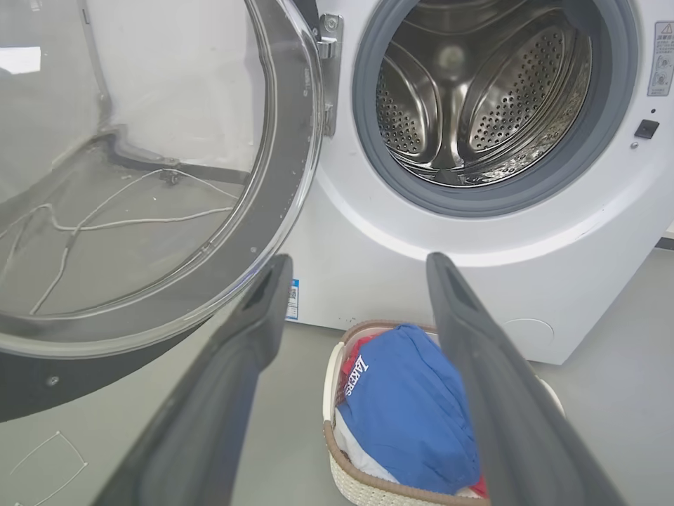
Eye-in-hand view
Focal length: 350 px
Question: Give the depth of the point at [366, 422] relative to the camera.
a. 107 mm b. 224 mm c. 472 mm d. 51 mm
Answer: c.

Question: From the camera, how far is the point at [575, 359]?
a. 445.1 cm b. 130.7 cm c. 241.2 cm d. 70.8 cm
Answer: d.

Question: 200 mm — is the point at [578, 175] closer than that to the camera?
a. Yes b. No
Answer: b.

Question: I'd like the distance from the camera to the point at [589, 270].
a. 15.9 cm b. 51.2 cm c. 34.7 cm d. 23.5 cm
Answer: b.

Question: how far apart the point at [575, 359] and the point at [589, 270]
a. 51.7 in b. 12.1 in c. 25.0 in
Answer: b.

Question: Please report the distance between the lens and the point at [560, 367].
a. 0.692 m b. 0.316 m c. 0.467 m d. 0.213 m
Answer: a.

